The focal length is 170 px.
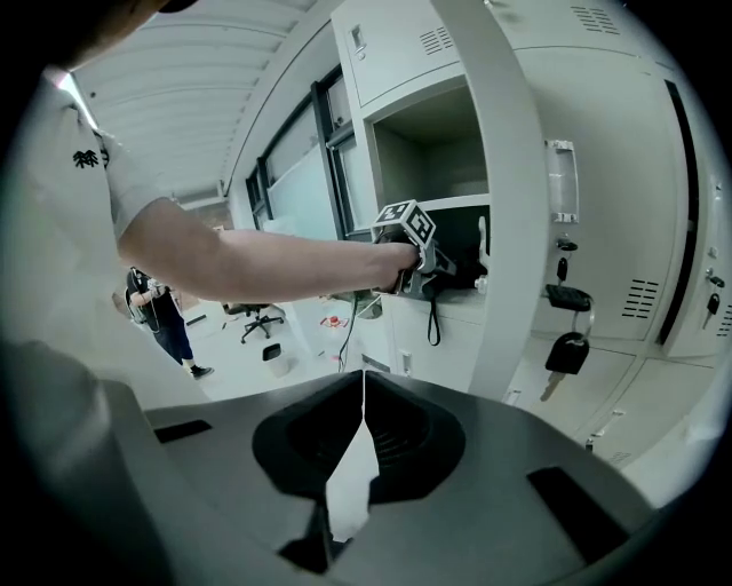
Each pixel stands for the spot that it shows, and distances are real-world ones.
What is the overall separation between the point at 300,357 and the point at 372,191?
1.760 meters

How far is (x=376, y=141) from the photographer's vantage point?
0.356m

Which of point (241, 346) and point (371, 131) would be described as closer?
point (371, 131)

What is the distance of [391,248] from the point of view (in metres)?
0.264

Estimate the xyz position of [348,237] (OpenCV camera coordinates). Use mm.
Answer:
(-160, -473, 1470)

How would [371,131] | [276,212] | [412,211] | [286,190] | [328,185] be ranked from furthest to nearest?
[276,212] > [286,190] > [328,185] > [371,131] > [412,211]

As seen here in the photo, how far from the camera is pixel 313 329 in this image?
1587mm

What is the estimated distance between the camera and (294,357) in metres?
1.698

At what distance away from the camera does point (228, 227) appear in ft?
10.917

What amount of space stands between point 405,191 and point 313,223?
1.615m

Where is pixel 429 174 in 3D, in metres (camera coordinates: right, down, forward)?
(0.257, -0.477, 0.604)

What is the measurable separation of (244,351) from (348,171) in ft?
7.849

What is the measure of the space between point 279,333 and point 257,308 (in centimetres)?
53.4

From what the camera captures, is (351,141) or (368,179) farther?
(351,141)

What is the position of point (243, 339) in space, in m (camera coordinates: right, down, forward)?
(-1.774, 0.690, 2.131)

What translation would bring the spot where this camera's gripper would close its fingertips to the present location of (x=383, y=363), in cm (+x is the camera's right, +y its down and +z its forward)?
(14.7, 53.1, 123.1)

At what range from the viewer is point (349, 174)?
1.279 m

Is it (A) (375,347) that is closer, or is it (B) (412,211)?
(B) (412,211)

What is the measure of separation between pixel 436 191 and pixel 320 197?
133.6cm

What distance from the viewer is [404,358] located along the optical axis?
1.633ft

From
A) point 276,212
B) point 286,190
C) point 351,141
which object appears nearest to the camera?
point 351,141

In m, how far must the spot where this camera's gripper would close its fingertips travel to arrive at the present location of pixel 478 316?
0.299

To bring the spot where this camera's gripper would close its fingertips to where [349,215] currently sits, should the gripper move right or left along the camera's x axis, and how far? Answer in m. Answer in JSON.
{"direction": "left", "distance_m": 0.142}

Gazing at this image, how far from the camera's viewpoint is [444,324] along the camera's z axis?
1.187ft

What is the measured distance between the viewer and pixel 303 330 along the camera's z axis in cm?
151.4

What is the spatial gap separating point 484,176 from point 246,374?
2.372m

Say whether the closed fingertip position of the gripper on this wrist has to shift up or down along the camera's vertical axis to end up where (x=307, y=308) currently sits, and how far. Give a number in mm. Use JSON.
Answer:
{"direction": "down", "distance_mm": 101}
